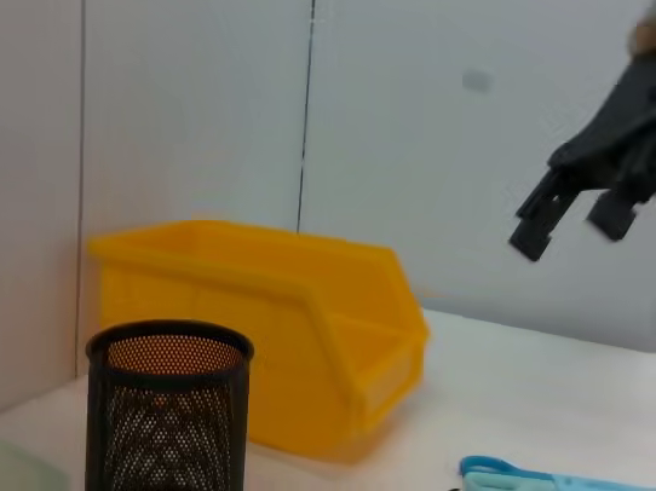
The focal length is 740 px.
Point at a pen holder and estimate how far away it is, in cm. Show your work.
Location: (168, 412)
Edges: (87, 404), (248, 406)
Span in pixels = sqrt((248 - 87)**2 + (406 - 404)**2) = 161 px
True span ~ 7.6 cm
Distance from the camera = focal length * true span / span in pixels = 740 * 7.6 / 161 = 34.9 cm
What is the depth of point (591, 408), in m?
0.590
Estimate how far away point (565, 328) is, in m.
0.812
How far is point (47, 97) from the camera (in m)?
0.510
